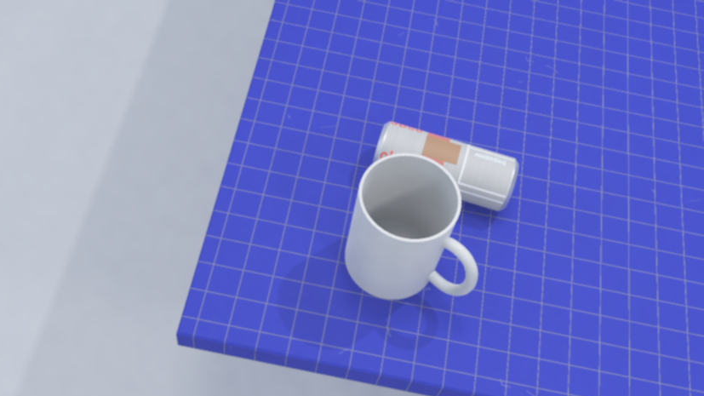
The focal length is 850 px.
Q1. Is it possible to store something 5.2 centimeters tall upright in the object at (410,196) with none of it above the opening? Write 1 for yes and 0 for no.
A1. 1

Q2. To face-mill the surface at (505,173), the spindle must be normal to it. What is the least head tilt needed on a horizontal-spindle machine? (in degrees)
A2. About 77°

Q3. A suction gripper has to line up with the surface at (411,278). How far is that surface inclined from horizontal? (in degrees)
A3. About 90°

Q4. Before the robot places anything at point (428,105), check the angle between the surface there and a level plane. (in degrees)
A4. About 0°

